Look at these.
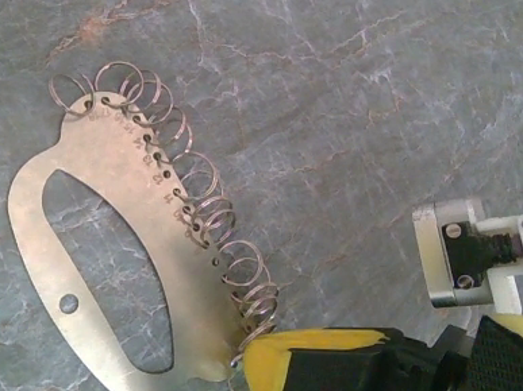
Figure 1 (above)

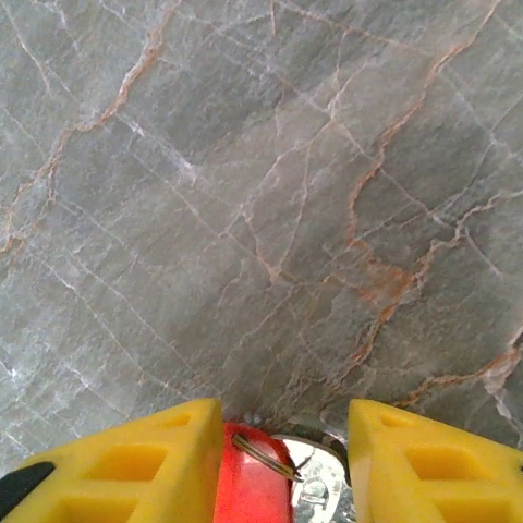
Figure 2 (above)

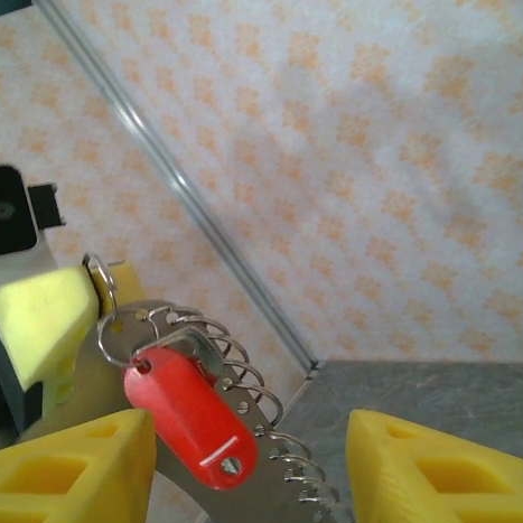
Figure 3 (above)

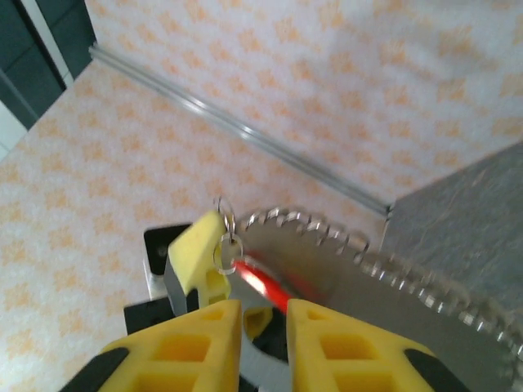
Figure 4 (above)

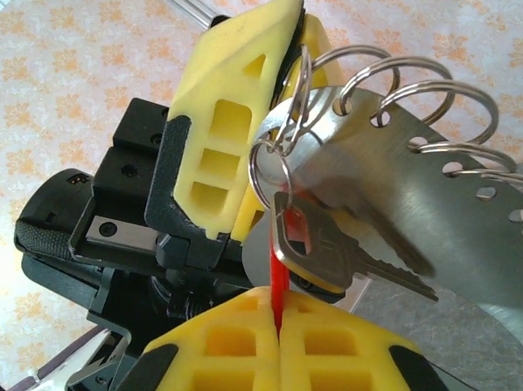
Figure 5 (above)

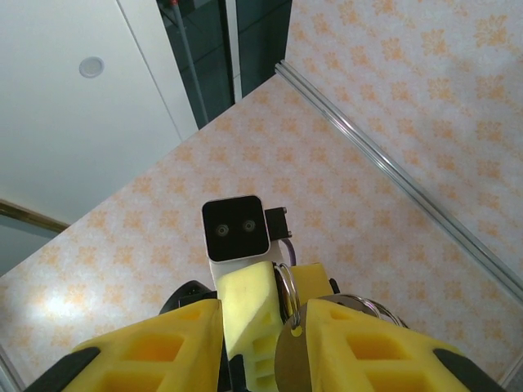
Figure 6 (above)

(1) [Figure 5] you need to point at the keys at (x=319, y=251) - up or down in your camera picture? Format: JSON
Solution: {"answer": "up"}
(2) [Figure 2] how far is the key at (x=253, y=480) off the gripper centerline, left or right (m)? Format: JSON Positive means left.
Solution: {"left_m": 0.008}
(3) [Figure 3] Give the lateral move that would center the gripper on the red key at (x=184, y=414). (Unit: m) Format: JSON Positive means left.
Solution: {"left_m": 0.018}
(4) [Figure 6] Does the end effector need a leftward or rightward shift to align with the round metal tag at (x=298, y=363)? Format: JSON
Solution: {"answer": "right"}
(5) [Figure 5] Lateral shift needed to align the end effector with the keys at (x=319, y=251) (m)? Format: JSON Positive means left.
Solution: {"left_m": -0.008}
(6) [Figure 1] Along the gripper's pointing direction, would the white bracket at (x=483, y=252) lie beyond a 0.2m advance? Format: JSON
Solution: {"answer": false}
